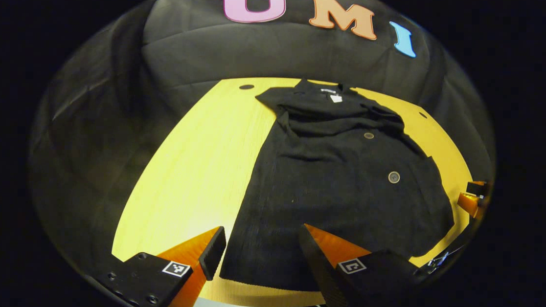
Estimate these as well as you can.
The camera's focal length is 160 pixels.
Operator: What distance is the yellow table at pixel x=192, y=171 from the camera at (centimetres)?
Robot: Along the camera's viewing axis, the yellow table at pixel x=192, y=171 is 21.6 cm out.
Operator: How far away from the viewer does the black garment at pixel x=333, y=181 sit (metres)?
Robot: Seen from the camera, the black garment at pixel x=333, y=181 lies at a depth of 0.200 m.
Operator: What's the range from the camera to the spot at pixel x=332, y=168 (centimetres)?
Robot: The z-distance from the camera to the spot at pixel x=332, y=168 is 21.6 cm.
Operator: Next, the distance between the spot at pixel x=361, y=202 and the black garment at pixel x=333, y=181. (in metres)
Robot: The actual distance between the spot at pixel x=361, y=202 and the black garment at pixel x=333, y=181 is close to 0.053 m.
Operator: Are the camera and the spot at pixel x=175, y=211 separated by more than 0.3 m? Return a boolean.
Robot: false
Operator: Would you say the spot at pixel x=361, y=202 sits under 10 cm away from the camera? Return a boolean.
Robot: false
